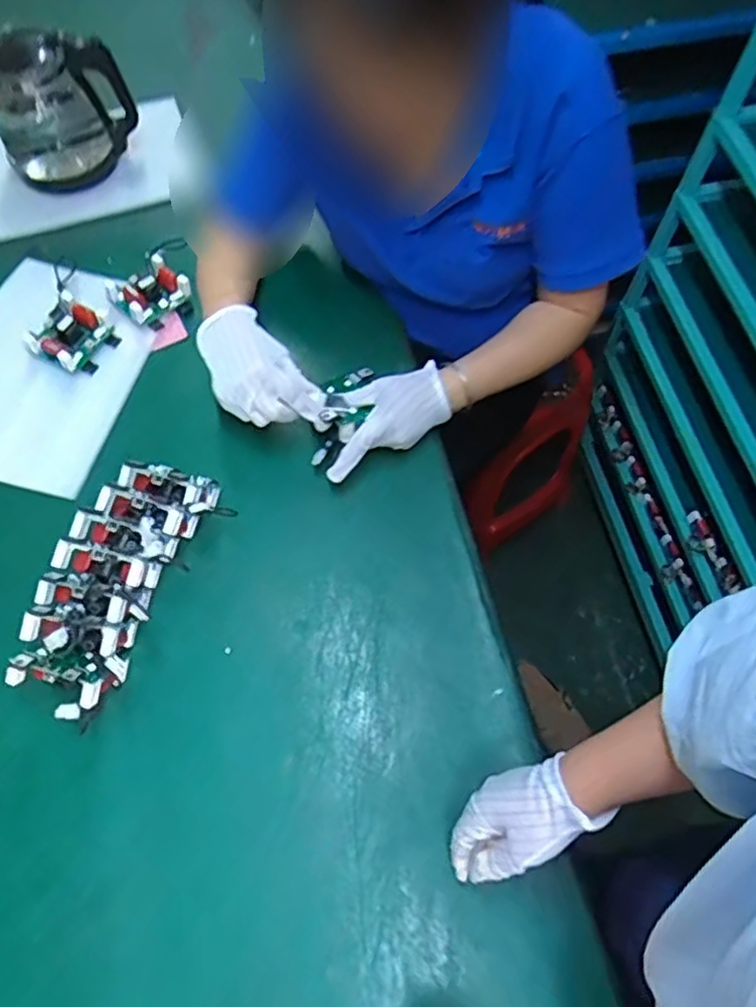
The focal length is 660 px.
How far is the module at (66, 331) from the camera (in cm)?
82.6
